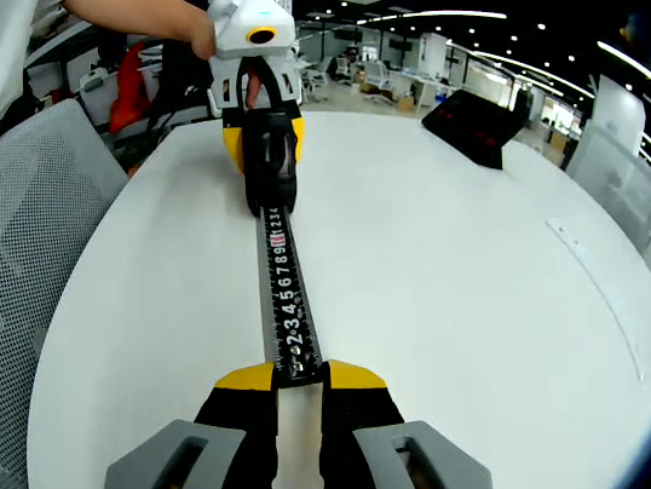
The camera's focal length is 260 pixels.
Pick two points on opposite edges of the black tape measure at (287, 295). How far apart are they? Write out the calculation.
Physical size: about 2.4 cm
Edges: (265, 299), (305, 293)
Apparent size = sqrt((305 - 265)^2 + (299 - 293)^2) = 40 px
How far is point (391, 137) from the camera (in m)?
0.418
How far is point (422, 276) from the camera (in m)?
0.180
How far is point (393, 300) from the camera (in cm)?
16.4
